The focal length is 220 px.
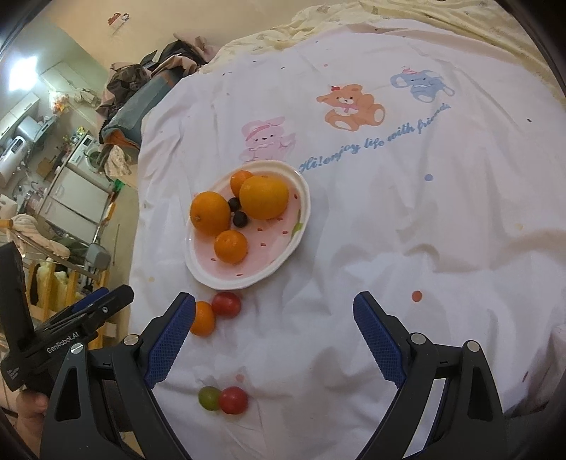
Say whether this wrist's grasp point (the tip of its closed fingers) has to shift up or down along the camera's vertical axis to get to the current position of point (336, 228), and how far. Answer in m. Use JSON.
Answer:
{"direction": "up", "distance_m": 0.045}

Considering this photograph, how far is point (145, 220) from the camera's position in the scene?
0.382m

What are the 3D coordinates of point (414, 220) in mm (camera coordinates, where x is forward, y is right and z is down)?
(197, 148, -16)

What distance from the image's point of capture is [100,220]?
1937 mm

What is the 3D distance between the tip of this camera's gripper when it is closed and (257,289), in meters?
0.127

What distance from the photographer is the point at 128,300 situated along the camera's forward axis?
0.162 meters

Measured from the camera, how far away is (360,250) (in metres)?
0.211

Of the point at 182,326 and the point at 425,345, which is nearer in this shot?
the point at 425,345

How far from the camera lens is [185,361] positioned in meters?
0.235

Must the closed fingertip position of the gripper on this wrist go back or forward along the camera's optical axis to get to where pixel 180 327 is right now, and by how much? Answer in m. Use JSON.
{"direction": "back", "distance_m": 0.037}

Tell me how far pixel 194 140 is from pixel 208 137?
0.159 ft

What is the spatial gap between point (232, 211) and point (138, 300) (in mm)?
221

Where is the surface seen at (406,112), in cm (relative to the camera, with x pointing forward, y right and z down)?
(24.9, 20.3, -18.8)

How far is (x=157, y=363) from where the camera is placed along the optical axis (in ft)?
0.214

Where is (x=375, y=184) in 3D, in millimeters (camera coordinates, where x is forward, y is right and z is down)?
(233, 119, -60)

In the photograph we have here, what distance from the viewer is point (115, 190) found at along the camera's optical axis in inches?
82.39

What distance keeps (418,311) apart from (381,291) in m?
0.043

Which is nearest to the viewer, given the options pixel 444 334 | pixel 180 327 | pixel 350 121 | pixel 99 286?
pixel 180 327

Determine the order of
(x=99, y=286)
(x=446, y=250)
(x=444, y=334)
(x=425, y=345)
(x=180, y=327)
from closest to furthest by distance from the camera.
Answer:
(x=425, y=345) → (x=180, y=327) → (x=444, y=334) → (x=446, y=250) → (x=99, y=286)

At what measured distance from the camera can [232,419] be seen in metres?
0.173

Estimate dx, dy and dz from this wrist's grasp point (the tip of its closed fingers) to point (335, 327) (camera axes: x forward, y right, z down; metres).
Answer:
(0.054, 0.055, 0.048)

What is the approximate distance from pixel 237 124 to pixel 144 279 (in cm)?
35.8

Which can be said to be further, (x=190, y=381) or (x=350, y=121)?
(x=350, y=121)

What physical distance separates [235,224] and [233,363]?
183 millimetres

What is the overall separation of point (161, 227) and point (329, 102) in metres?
0.378

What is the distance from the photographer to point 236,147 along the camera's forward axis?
1.274 feet
